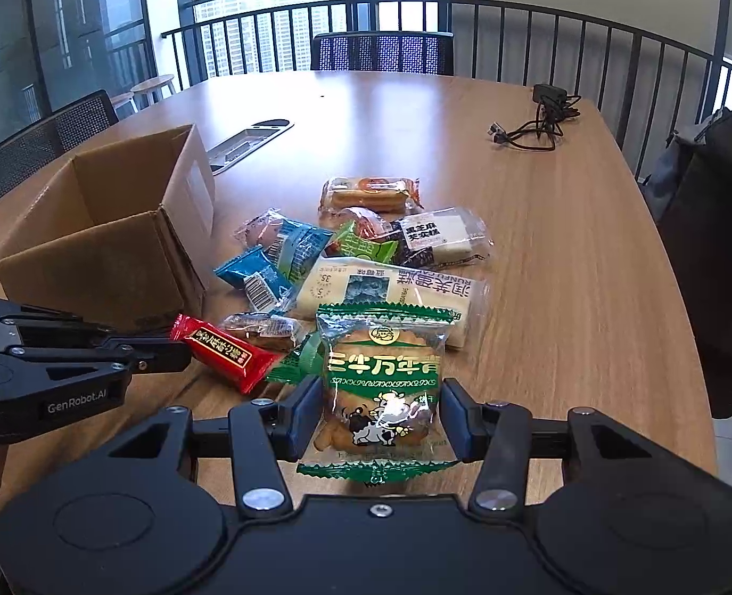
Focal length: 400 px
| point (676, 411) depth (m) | 0.20 |
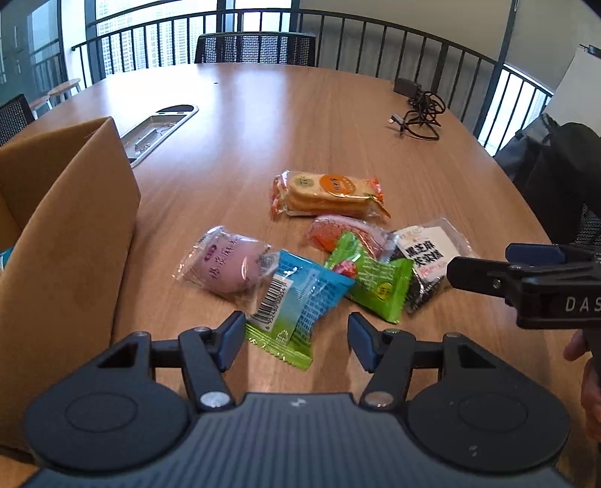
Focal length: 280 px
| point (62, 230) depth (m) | 0.10 |
